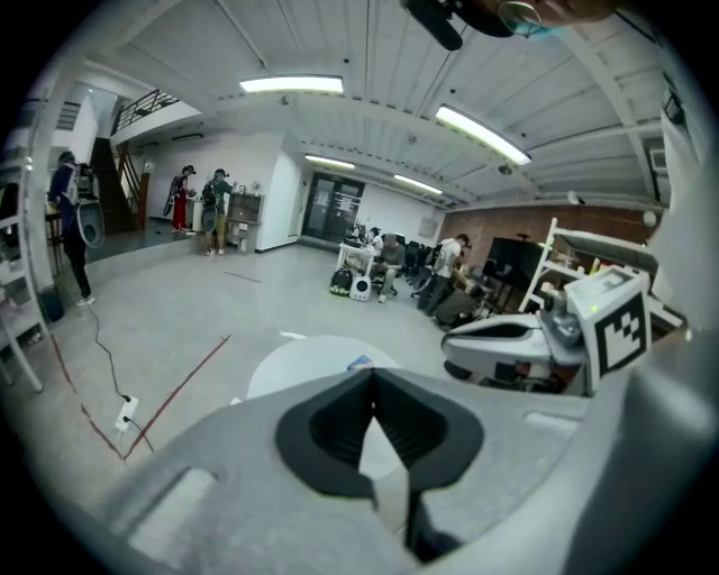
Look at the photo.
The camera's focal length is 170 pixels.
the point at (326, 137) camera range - 290 cm
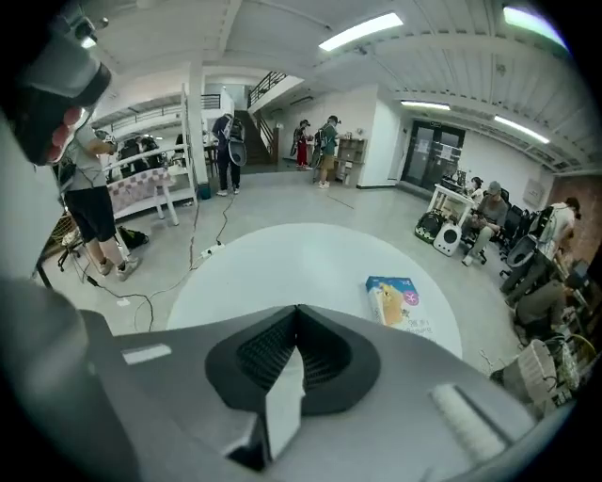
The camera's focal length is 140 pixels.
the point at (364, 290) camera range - 24 cm
